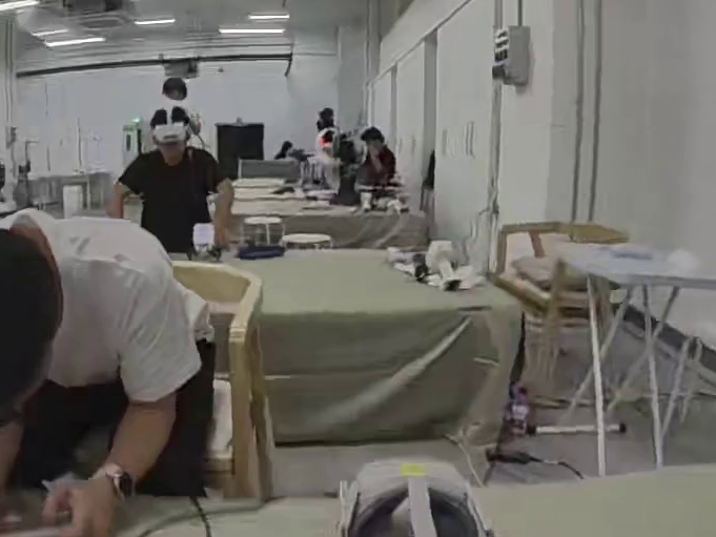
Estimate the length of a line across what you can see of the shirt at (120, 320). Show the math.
True size ≈ 29.9 cm
Opposite edges: (88, 218), (147, 402)
Apparent size = √((147 - 88)² + (402 - 218)²) = 193 px
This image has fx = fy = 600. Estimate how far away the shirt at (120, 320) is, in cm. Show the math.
Distance from the camera = focal length × true size / apparent size = 600 × 29.9 / 193 = 93.0 cm
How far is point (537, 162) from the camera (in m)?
3.529
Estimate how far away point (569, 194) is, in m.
3.418
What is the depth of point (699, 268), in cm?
146.7
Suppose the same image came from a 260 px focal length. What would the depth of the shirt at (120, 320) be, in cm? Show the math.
Distance from the camera = focal length × true size / apparent size = 260 × 29.9 / 193 = 40.3 cm
